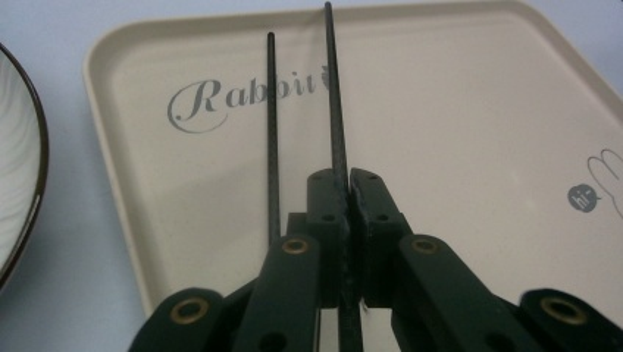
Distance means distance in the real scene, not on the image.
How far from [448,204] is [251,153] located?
4.48 inches

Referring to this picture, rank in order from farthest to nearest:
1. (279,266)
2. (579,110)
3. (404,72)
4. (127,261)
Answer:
(579,110) → (404,72) → (127,261) → (279,266)

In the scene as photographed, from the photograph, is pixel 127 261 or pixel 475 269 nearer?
pixel 127 261

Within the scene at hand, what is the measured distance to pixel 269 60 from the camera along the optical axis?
19.0 centimetres

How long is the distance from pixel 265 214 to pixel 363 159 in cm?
6.5

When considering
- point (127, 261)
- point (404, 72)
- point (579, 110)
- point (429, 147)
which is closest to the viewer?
point (127, 261)

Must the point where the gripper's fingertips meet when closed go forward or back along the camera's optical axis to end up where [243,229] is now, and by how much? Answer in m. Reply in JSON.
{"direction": "forward", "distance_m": 0.029}

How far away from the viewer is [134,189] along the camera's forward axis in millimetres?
136

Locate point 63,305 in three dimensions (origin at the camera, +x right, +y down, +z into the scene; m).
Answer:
(-0.090, 0.047, 0.114)

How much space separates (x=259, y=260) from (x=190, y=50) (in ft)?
0.404

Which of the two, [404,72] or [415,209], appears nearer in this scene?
[415,209]

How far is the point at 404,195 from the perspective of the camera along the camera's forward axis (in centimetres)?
17.6

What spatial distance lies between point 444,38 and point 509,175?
0.122m

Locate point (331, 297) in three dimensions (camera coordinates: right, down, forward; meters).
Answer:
(0.005, 0.029, 0.077)

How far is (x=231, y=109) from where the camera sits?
0.169m

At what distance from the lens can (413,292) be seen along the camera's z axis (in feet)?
0.200

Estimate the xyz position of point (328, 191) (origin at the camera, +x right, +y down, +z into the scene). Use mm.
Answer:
(5, 4, 93)

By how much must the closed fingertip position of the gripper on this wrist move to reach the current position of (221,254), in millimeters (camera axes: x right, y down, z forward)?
(-48, 26, 22)

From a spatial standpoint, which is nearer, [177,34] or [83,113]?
[83,113]

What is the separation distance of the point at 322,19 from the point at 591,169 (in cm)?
22.4

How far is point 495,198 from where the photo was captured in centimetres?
19.4

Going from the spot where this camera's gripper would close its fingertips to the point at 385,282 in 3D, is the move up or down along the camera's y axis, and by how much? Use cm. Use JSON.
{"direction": "down", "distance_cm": 1.8}

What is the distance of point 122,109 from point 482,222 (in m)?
0.200

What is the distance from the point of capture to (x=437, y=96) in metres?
0.221

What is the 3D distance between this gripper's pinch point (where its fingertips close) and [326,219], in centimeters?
3.3

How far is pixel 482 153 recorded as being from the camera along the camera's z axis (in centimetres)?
20.8

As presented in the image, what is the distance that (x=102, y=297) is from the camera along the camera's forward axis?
0.119 meters
